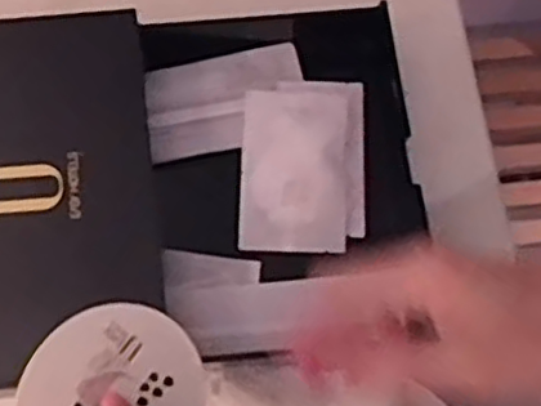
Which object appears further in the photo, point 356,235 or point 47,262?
point 356,235

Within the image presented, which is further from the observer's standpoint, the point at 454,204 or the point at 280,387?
the point at 454,204

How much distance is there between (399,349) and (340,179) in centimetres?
20.0

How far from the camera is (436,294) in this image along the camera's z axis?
36.8cm

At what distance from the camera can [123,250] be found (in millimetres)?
522

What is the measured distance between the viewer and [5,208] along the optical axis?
482mm

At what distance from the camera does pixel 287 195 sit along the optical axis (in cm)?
55.0

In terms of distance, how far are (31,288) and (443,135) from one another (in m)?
0.302

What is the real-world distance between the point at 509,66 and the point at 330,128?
1.620 feet

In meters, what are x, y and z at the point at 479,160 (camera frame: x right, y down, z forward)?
(0.144, -0.030, 0.606)

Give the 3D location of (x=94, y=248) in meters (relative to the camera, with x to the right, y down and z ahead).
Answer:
(-0.109, 0.028, 0.515)

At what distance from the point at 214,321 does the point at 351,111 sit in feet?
0.542

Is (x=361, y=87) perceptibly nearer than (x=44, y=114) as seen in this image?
No

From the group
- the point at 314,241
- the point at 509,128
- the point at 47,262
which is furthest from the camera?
the point at 509,128

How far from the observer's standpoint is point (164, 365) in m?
0.367

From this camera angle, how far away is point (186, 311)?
52.8cm

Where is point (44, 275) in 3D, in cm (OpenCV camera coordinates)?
(-13.7, 4.4, 50.3)

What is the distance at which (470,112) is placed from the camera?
2.030 ft

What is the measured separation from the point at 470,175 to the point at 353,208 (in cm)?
9.7

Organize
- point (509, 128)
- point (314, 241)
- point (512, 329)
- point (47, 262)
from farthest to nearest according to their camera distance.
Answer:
point (509, 128), point (314, 241), point (47, 262), point (512, 329)

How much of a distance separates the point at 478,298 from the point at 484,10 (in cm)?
67.2

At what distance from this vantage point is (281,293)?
1.771 feet

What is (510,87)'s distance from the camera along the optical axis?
97.5 cm
